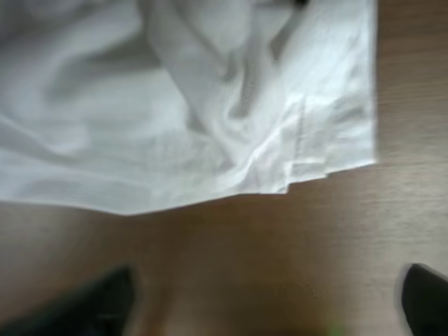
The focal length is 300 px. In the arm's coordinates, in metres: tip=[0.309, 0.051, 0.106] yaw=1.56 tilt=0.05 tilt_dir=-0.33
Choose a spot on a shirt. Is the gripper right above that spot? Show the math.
Shirt: pixel (158, 103)
Where the gripper would land: (272, 138)
Error right in the picture ≈ -0.071 m
Error up in the picture ≈ 0.022 m
Picture right, in the arm's axes = (cos(yaw), sin(yaw)) = (cos(1.56), sin(1.56)) = (0.011, 1.000)
Picture up, in the arm's axes = (-sin(yaw), cos(yaw)) = (-1.000, 0.011)
Move = error right × picture right + error up × picture up = -0.071 × (0.011, 1.000) + 0.022 × (-1.000, 0.011) = (-0.023, -0.071) m
Target = tip + move = (0.309, 0.051) + (-0.023, -0.071) = (0.286, -0.020) m
Length of the move = √((-0.023)² + (-0.071)²) = 0.075 m
Lined up (within 0.02 m)? 0.075 ≥ 0.02, so no
